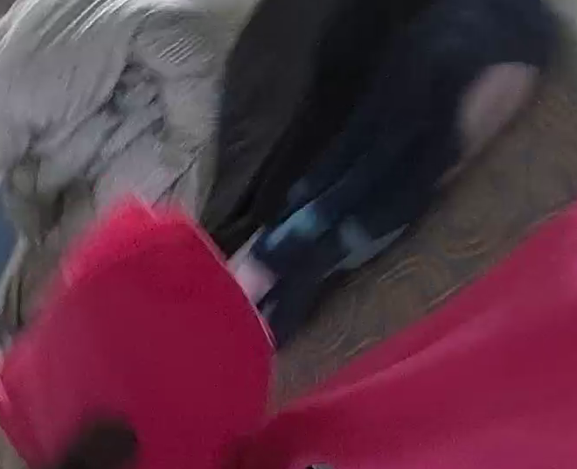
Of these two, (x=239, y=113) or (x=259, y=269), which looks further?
(x=239, y=113)

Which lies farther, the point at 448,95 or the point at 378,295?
the point at 378,295

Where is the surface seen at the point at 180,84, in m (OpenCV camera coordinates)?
(-0.126, -0.190, 0.652)

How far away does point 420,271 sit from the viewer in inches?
9.77

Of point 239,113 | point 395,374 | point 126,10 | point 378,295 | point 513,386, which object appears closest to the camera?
point 513,386

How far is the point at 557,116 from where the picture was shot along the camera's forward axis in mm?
209

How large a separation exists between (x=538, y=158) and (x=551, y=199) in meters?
0.02

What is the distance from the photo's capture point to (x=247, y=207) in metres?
0.29

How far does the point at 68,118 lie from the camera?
0.74 meters

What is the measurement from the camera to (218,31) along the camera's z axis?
0.63 m

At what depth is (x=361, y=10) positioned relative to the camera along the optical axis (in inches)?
8.95

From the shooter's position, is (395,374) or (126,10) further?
(126,10)

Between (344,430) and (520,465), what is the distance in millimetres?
91

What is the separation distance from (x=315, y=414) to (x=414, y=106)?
0.470ft

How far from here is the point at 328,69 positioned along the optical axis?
24.3 cm

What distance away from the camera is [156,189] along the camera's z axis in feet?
2.56

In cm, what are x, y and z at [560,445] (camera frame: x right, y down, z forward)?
(8.9, 5.8, 14.4)

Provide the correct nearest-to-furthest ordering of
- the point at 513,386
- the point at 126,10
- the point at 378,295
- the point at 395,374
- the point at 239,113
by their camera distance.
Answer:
the point at 513,386 < the point at 395,374 < the point at 378,295 < the point at 239,113 < the point at 126,10

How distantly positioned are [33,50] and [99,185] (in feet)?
0.87

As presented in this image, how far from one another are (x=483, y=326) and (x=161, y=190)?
2.129ft

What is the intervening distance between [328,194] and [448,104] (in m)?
0.07

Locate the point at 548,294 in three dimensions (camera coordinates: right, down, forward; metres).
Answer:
(0.088, 0.016, 0.166)

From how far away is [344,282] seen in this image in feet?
0.94
